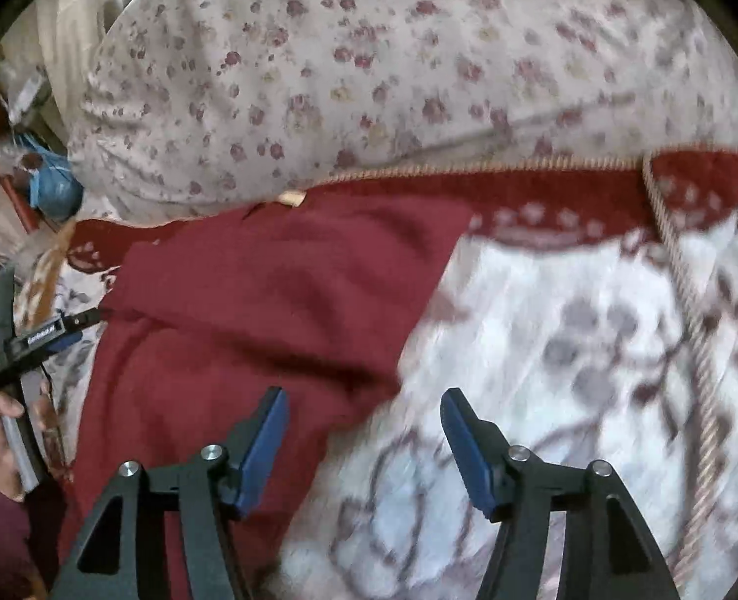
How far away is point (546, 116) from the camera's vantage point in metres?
0.23

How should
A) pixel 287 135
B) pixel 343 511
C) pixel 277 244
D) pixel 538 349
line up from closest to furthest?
pixel 343 511, pixel 538 349, pixel 277 244, pixel 287 135

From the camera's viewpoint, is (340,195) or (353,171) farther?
(353,171)

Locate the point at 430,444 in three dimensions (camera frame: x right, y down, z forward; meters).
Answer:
(0.031, 0.071, 0.136)

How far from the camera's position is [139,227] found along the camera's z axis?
19.04 inches

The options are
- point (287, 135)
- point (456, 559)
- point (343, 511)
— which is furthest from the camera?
point (287, 135)

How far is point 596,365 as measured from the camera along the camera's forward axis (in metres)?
0.13

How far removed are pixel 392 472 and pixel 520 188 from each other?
0.872 ft

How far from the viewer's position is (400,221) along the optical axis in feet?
0.66

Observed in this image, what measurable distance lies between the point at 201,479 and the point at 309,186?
351 millimetres

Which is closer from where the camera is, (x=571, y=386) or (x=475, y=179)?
(x=571, y=386)

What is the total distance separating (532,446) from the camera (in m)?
0.12

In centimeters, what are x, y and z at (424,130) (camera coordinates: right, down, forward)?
(5.8, -17.7, 27.8)

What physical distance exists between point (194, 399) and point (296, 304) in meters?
0.09

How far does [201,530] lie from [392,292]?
0.492 ft

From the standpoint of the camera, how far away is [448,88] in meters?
0.25

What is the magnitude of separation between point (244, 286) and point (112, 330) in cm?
22.0

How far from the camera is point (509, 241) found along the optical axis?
8.30 inches

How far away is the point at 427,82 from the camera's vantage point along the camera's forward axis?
0.25 metres

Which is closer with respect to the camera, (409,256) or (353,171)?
(409,256)

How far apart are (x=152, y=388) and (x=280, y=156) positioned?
0.30 meters

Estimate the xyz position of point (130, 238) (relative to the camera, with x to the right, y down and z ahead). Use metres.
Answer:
(-0.486, -0.133, 0.472)

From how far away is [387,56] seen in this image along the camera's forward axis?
25.0cm
